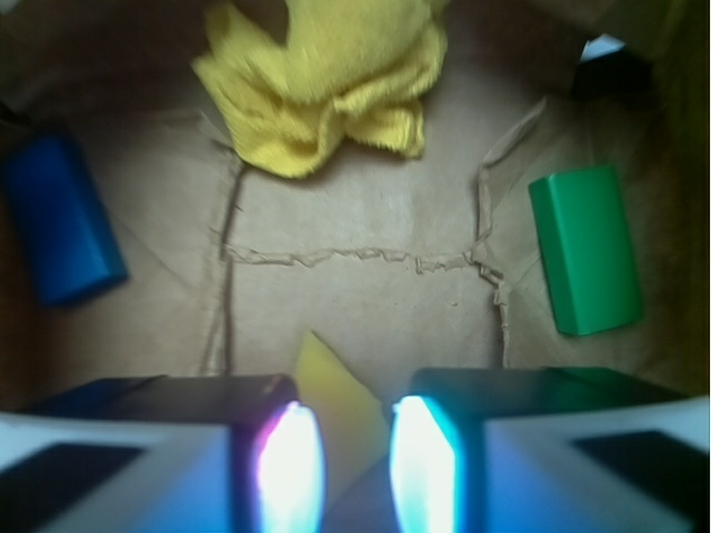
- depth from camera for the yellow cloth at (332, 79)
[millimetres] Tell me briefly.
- 113 millimeters or so.
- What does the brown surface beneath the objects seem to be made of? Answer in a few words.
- Cardboard or brown paper
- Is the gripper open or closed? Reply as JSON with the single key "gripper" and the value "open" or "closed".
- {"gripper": "open"}
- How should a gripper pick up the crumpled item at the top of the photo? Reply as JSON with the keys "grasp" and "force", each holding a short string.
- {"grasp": "pinch a raised fold and lift", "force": "gentle but firm enough that it does not slip"}
